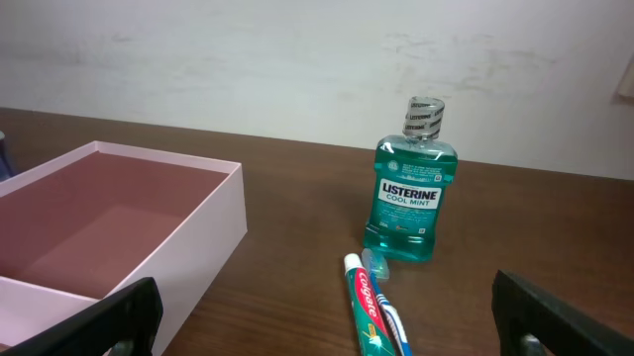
Question: If the camera had to face away from the teal mouthwash bottle at (417, 159), which way would it rotate, right or left?
Answer: left

Question: As seen from the camera, a string stretched from the gripper to the teal mouthwash bottle at (417, 159) would run in which direction, right or left?
Answer: right

Question: Swiping the toothpaste tube at (372, 335) toward the gripper: right or left, from the camera's view?
Answer: left

